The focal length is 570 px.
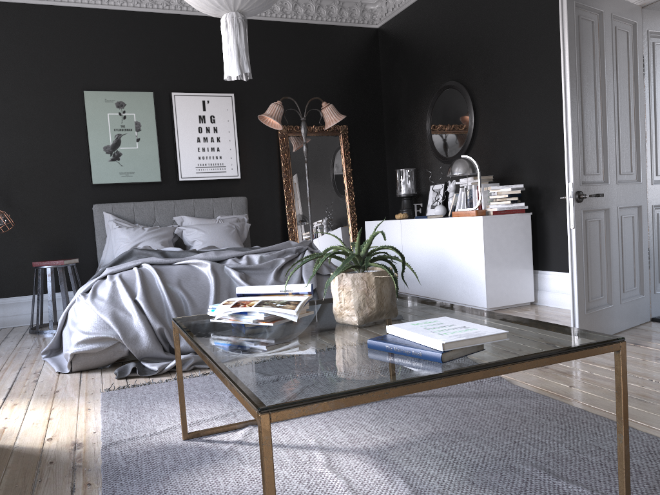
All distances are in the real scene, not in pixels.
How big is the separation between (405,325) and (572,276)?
2.41 metres

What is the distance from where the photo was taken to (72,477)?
7.53ft

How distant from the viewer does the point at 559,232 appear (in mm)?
5178

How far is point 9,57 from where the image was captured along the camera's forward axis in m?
6.21

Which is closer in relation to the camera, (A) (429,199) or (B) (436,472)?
(B) (436,472)

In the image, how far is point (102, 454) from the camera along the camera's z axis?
98.0 inches

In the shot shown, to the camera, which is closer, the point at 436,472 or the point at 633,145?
the point at 436,472

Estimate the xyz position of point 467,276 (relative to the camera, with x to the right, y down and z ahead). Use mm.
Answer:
(1307, 170, 5428)

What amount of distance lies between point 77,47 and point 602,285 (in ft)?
19.5

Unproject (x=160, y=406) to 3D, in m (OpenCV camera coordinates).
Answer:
(-0.92, 0.80, 3.11)

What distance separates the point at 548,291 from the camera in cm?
535

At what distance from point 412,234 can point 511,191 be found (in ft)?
4.30

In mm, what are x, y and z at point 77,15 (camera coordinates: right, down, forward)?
(-2854, -2743, 6448)

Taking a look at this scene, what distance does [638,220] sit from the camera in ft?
14.1

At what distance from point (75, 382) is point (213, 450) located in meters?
1.76

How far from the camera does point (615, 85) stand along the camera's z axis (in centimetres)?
405

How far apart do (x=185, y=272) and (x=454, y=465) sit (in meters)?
2.89

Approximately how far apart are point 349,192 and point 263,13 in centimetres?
250

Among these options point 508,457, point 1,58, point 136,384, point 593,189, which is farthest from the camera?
point 1,58

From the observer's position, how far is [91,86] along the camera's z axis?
6536 millimetres

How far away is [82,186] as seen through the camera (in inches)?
258

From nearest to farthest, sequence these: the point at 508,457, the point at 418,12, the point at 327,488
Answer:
the point at 327,488
the point at 508,457
the point at 418,12

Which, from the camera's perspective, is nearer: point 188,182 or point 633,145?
point 633,145
